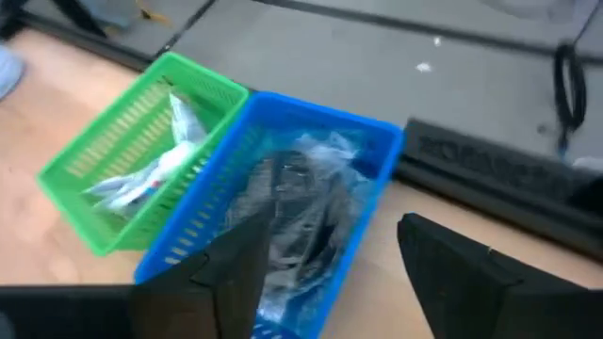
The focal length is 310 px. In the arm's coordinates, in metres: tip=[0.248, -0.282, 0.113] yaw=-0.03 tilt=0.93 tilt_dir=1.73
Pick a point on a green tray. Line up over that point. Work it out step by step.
Green tray: at (126, 139)
Going straight down, the gripper lands at: (362, 287)
Offset right in the image ≈ -0.189 m
Offset up in the image ≈ 0.123 m
Image right, in the arm's axes = (cos(yaw), sin(yaw)) = (cos(-0.03), sin(-0.03)) = (1.000, -0.030)
Image up, in the arm's axes = (-sin(yaw), cos(yaw)) = (0.030, 1.000)
Move = offset right × image right + offset up × image up = -0.189 × (1.000, -0.030) + 0.123 × (0.030, 1.000) = (-0.185, 0.129) m
Target = tip + move = (0.248, -0.282) + (-0.185, 0.129) = (0.063, -0.153) m
Distance to move = √((-0.185)² + 0.129²) = 0.226 m
Already lined up (within 0.02 m)? 0.226 ≥ 0.02, so no
